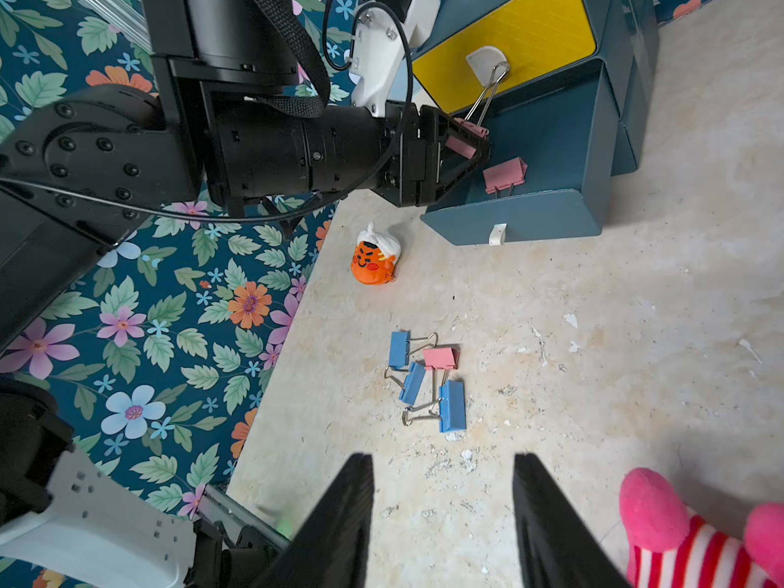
Q1. Suppose the pink plush toy gets flicked horizontally so it leaves the picture as soon as possible. Does it go left or right?
A1. right

Q2. Suppose the picture were reflected as in a mirror. Where would the gripper sit relative to the pink plush toy, left or right?
A2. right

Q3. A laser rangefinder at the camera fires one pulse that strikes both the pink clip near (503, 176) and the pink plush toy. Does the reflection off the pink clip come back earlier?
A3. no

Q4. Which statement about distance from the camera is false: the pink clip is nearer or the pink plush toy is nearer?
A4. the pink clip is nearer

Q5. If this image were spun half a turn, would the gripper appear left of the pink clip?
A5. no

